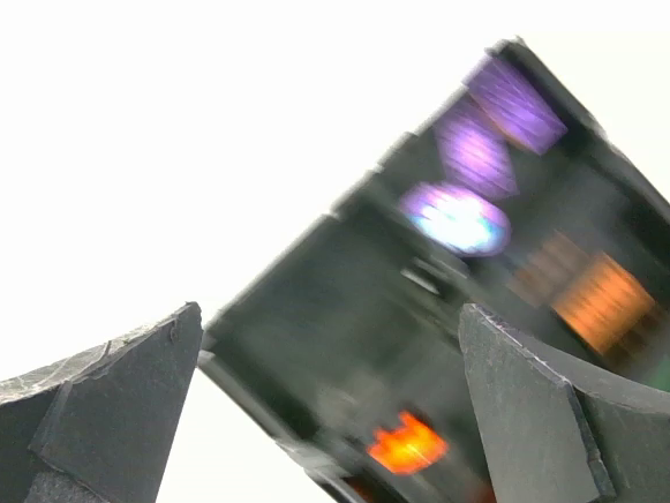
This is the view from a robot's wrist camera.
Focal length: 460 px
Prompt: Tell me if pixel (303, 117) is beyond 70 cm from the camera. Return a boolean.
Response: false

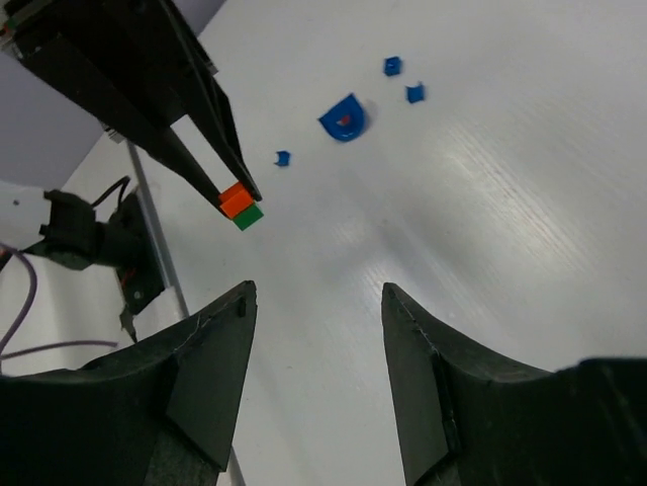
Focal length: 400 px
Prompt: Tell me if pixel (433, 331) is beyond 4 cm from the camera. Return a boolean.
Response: true

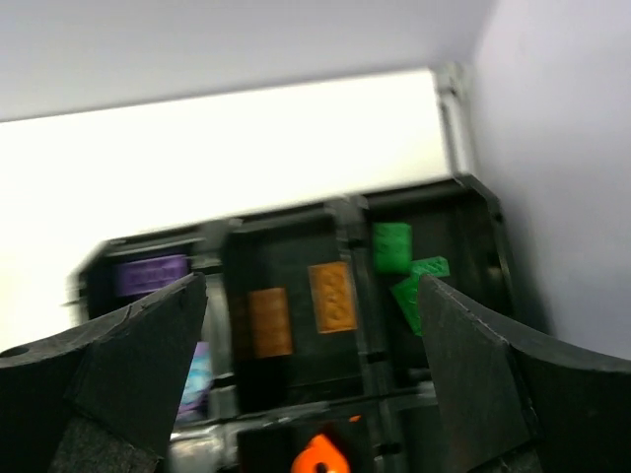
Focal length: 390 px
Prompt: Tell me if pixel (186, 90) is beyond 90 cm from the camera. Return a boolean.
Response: false

